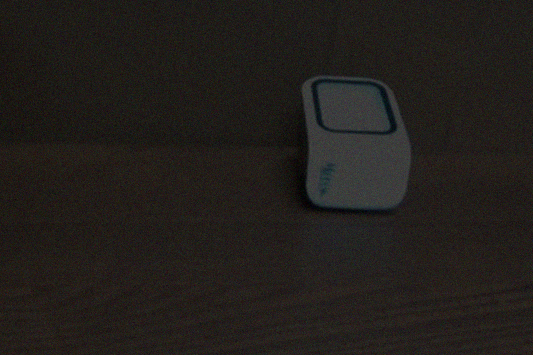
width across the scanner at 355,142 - 4 inches
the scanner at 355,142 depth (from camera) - 19 inches
